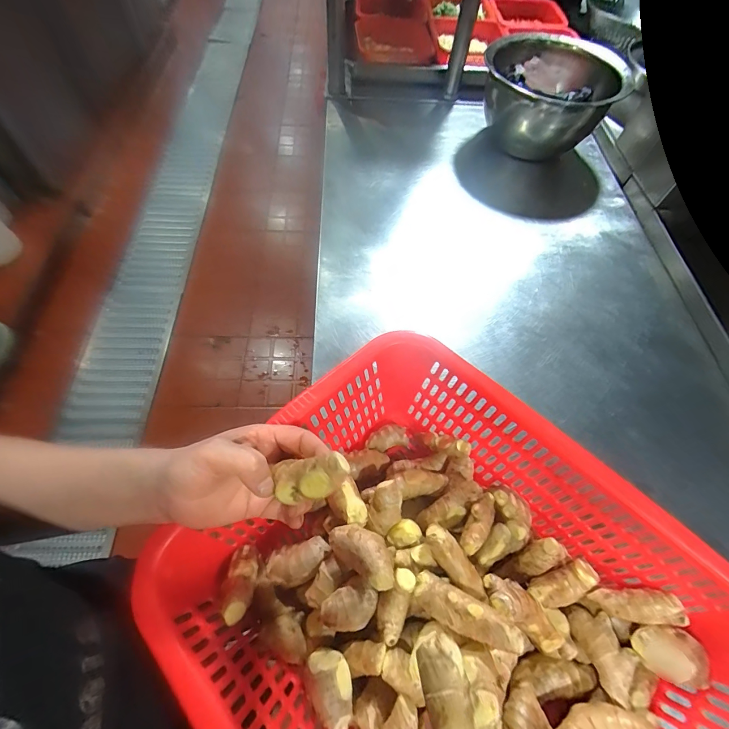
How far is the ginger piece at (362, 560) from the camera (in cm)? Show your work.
Edge pixels: (329, 533), (394, 583)
Real size ≈ 7.5 cm
Size in the image = √((394 - 329)² + (583 - 533)²) = 82 px
Focal length ≈ 360 px
Distance from the camera = focal length · real size / size in the image = 360 · 7.5 / 82 = 32.9 cm
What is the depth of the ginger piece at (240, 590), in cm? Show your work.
Edge pixels: (249, 544), (227, 626)
Real size ≈ 7.7 cm
Size in the image = √((249 - 227)² + (626 - 544)²) = 85 px
Distance from the camera = focal length · real size / size in the image = 360 · 7.7 / 85 = 32.6 cm
